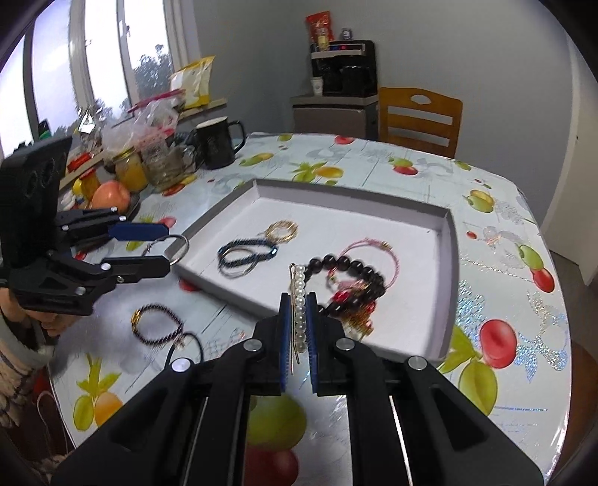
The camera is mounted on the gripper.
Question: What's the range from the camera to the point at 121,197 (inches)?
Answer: The point at 121,197 sits about 14.1 in away.

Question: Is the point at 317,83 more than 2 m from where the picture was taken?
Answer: no

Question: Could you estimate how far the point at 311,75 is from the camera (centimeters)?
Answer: Estimated at 118.1 cm.

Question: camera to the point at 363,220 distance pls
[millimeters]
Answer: Roughly 289 mm from the viewpoint.

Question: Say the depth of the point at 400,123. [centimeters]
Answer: Close to 91.4 cm.

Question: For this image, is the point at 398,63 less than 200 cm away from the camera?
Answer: yes

